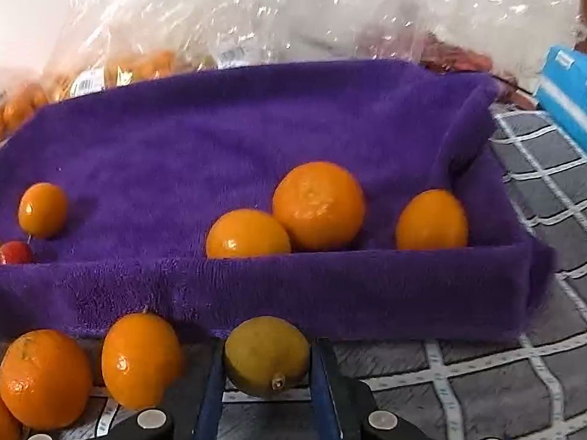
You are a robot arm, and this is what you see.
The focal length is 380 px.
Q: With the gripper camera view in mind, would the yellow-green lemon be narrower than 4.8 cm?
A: Yes.
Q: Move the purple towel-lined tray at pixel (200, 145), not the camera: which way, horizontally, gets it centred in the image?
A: Right.
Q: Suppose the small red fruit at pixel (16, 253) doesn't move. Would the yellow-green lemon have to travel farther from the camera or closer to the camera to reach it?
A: Farther.
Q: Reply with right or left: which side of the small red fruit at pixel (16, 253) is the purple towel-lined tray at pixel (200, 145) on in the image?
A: Right.
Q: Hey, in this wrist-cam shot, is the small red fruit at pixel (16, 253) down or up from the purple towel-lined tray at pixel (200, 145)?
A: Down.
